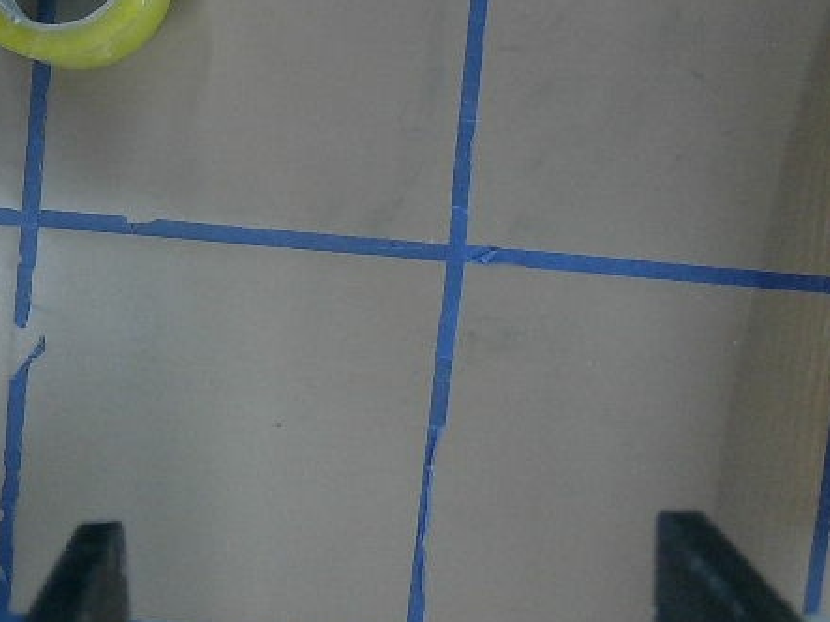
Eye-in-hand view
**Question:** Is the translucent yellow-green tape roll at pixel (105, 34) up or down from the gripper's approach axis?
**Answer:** Up

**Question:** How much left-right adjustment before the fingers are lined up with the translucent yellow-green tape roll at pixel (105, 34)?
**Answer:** 12 centimetres left

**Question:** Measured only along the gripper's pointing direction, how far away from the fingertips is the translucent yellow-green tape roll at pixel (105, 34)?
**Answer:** About 29 centimetres

